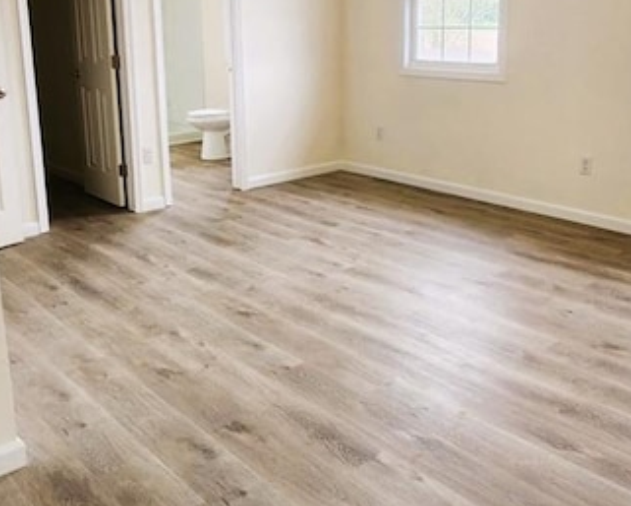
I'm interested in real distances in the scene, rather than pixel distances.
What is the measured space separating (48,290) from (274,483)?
1975mm

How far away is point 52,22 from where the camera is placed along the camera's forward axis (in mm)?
5412

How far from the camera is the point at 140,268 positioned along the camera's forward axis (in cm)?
386

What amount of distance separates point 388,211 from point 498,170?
88cm

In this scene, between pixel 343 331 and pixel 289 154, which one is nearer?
pixel 343 331

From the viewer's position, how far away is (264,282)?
364 cm

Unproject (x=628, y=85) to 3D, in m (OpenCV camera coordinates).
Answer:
(1.94, -1.04, 4.03)

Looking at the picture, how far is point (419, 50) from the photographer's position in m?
5.26

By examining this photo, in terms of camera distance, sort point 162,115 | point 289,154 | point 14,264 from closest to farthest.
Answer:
1. point 14,264
2. point 162,115
3. point 289,154

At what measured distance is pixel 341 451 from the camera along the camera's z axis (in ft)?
7.50

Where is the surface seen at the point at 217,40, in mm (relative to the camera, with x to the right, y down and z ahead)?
(-1076, -2340, 7185)

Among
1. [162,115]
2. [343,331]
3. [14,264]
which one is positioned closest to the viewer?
[343,331]

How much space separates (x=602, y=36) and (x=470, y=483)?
123 inches

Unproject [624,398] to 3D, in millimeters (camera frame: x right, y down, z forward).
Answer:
(1135, 522, 2527)

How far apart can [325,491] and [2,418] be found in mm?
1015

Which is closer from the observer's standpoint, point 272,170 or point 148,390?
point 148,390

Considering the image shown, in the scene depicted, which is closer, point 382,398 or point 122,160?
point 382,398

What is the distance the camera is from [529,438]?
7.62 feet

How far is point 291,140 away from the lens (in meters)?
5.72

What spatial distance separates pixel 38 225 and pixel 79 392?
2.16 m

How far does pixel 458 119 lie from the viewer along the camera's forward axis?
504 cm

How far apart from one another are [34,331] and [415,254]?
2.07m

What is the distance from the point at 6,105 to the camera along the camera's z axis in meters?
4.14
